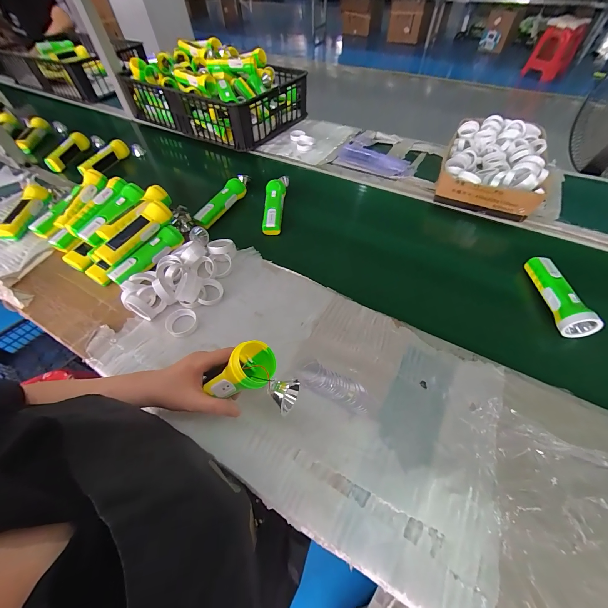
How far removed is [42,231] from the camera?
52.3 centimetres

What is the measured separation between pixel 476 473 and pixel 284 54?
8.218 ft

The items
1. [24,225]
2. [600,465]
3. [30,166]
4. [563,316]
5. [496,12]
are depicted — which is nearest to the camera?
[600,465]

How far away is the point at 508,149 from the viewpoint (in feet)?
2.09

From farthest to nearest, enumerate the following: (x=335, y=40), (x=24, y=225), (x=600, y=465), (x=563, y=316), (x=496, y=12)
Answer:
(x=335, y=40) → (x=496, y=12) → (x=24, y=225) → (x=563, y=316) → (x=600, y=465)

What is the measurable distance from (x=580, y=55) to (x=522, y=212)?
1990 mm

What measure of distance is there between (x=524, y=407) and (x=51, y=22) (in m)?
1.33

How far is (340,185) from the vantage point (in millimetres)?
713

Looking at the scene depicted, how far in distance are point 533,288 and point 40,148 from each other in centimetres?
118.7

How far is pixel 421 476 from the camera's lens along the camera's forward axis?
34.9 cm

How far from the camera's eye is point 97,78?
740mm

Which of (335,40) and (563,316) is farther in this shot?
(335,40)

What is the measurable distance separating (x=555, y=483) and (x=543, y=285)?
32.0cm

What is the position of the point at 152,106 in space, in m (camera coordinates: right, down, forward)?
(-0.396, -0.516, 0.701)

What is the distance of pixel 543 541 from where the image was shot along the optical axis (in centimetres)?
30.4

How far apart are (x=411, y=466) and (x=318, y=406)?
14.4 cm

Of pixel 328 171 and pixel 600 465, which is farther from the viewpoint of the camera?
pixel 328 171

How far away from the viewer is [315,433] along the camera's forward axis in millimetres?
379

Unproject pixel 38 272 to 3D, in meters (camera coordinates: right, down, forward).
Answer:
(-0.498, -0.060, 0.505)

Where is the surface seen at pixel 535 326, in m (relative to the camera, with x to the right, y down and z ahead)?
(0.430, 0.041, 0.501)

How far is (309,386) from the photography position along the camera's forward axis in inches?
16.37

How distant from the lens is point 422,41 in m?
1.87

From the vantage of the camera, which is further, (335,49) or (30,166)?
(335,49)
